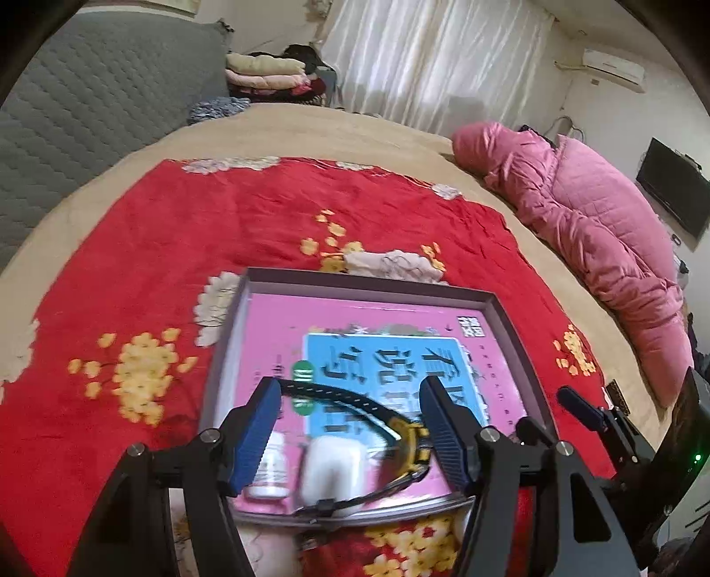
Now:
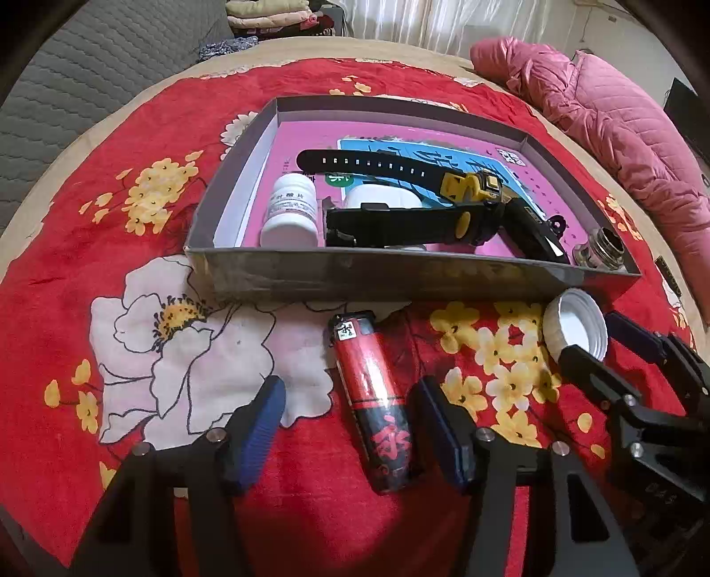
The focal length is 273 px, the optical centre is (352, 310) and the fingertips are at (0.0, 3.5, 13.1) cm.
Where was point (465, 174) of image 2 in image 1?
[408, 417]
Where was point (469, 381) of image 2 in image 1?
[390, 562]
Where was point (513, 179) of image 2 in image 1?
[465, 367]
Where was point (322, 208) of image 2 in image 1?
[290, 454]
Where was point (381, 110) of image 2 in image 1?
[350, 287]
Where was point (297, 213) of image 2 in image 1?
[272, 486]
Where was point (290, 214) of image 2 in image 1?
[267, 487]
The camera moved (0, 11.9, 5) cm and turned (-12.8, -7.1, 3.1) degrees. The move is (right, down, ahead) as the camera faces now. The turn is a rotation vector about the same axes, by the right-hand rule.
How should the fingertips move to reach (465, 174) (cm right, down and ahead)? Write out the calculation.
In image 1: (408, 417)
Lens distortion: too large to triangulate
Estimated depth ≈ 14.0 cm
Right of the camera ≈ 6.9 cm
Down from the camera ≈ -8.2 cm
Offset = (right, down, depth) - fingertips = (6.9, -8.2, 14.0) - (0.0, 3.5, 13.1) = (6.9, -11.7, 0.9) cm
Would closing now pinch that exact spot? no
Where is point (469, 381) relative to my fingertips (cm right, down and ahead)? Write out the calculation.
In image 1: (390, 562)
Lens distortion: too large to triangulate
Estimated depth ≈ 12.0 cm
Right of the camera ≈ 5.7 cm
Down from the camera ≈ 3.4 cm
Offset = (right, down, depth) - fingertips = (5.7, 3.4, 12.0) - (0.0, 3.5, 13.1) = (5.7, -0.1, -1.1) cm
Would closing now pinch that exact spot? no
